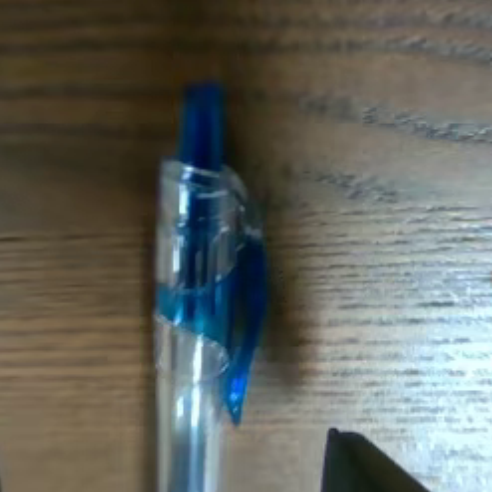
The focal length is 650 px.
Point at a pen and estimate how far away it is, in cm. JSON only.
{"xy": [202, 347], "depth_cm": 10.0}
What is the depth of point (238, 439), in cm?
11.3
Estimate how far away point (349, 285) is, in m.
0.10
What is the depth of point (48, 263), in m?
0.10
